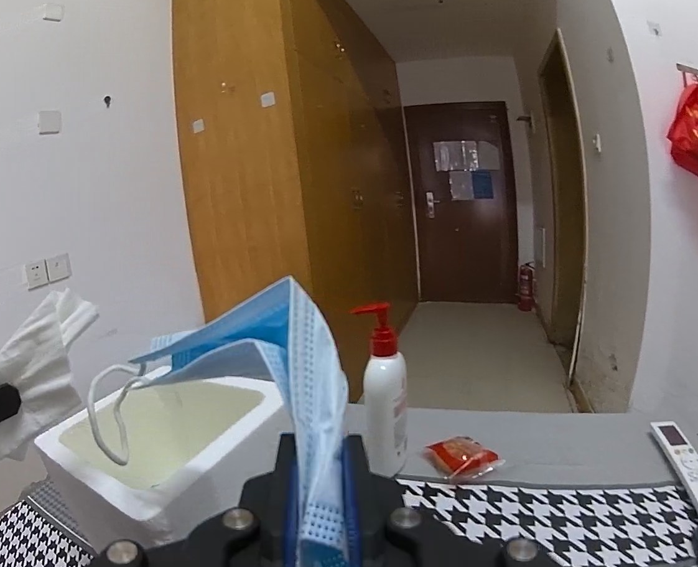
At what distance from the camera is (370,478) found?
0.091 meters

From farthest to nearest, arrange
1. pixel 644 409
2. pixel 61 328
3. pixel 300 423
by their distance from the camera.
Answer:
pixel 644 409, pixel 61 328, pixel 300 423

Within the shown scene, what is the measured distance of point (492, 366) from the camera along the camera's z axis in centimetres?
234.9

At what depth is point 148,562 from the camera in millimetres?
54

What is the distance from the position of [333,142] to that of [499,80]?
8.454ft

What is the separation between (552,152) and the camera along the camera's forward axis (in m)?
2.307

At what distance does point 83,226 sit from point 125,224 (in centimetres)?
19.9

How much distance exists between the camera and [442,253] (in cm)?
384.6

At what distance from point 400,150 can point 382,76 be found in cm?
76.2

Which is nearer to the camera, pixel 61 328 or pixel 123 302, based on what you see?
pixel 61 328

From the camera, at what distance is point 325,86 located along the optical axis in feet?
5.638

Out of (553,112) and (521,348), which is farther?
(521,348)

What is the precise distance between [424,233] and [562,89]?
2100mm

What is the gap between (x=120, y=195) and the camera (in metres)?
1.282

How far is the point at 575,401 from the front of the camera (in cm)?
178.4

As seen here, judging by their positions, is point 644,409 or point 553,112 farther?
point 553,112

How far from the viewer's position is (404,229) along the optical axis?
3395 millimetres

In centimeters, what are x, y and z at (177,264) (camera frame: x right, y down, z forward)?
(-75.9, -10.3, 158.7)

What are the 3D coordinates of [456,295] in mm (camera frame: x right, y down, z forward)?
(1126, 107, 3882)

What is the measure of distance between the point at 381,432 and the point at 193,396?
0.200 m

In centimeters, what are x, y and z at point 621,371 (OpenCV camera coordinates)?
(109.1, 29.0, 120.0)

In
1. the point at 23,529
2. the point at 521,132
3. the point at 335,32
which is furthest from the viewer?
the point at 521,132

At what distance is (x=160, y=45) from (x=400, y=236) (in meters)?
2.394
